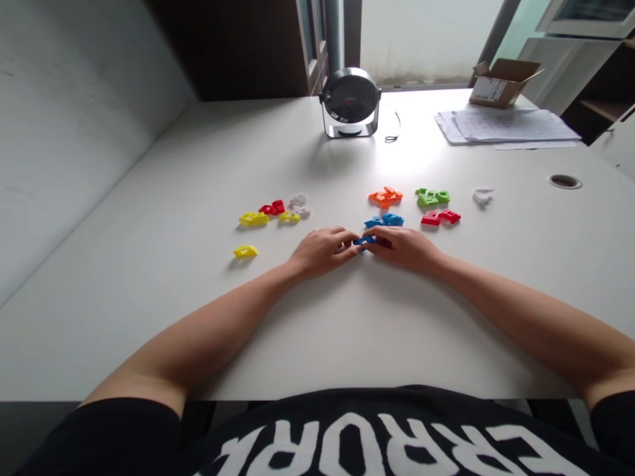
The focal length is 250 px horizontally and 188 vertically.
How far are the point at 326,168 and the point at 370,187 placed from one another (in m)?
0.15

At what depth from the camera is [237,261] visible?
1.507 feet

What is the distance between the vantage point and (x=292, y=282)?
373 millimetres

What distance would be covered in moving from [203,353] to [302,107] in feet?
2.93

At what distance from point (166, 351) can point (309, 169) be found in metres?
0.55

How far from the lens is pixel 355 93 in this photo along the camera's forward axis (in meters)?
0.63

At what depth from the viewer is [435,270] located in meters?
0.34

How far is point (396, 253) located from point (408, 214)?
0.527ft

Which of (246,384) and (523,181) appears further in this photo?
(523,181)

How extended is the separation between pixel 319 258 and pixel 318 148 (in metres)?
0.49

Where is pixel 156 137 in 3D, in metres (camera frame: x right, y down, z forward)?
(-0.476, -0.393, 0.813)

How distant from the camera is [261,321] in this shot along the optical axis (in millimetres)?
346

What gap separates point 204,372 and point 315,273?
0.21 meters

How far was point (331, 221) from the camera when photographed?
1.646ft

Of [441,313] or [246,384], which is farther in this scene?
[441,313]

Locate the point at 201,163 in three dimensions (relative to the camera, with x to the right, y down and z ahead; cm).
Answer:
(-32.9, -28.1, 76.4)

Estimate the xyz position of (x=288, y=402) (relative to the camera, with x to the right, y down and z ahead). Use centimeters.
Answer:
(-3.4, 25.6, 27.5)

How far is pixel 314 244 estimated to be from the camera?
0.39 m

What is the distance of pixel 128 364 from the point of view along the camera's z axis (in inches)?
11.02

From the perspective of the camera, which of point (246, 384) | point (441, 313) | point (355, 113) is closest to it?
point (246, 384)

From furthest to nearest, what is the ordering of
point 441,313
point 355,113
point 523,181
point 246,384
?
point 355,113 → point 523,181 → point 441,313 → point 246,384

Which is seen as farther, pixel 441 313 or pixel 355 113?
pixel 355 113

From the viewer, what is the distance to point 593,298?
35.1 centimetres
